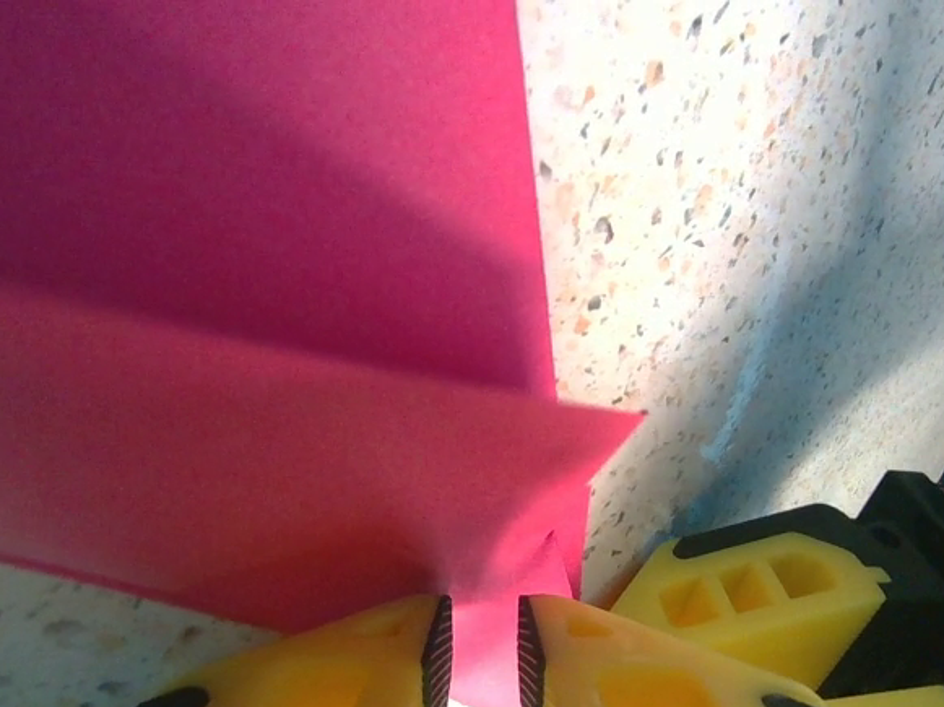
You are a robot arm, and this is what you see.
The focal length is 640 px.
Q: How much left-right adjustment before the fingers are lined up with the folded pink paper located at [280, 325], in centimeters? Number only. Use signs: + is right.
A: -1.9
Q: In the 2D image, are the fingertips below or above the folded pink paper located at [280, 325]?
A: below
